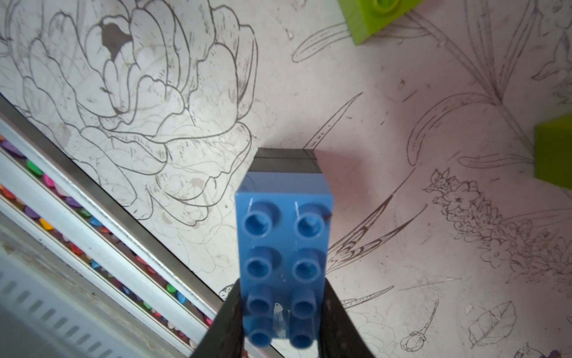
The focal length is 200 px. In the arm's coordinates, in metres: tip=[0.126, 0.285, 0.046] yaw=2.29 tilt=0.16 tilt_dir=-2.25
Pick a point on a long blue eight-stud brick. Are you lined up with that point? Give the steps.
Long blue eight-stud brick: pixel (285, 241)
Spot straight below the gripper: (282, 290)
Gap right in the picture ≈ 0.001 m
Gap up in the picture ≈ 0.038 m
Picture right, in the arm's axes = (cos(yaw), sin(yaw)) = (cos(2.29), sin(2.29)) = (-0.659, 0.752)
Picture up, in the arm's axes = (-sin(yaw), cos(yaw)) = (-0.752, -0.659)
Move = gap right × picture right + gap up × picture up = 0.001 × (-0.659, 0.752) + 0.038 × (-0.752, -0.659) = (-0.029, -0.024) m
New position = tip + move = (0.126, 0.285) + (-0.029, -0.024) = (0.097, 0.261) m
Length of the move = √((-0.029)² + (-0.024)²) = 0.038 m
Lined up (within 0.02 m)? 0.038 ≥ 0.02, so no
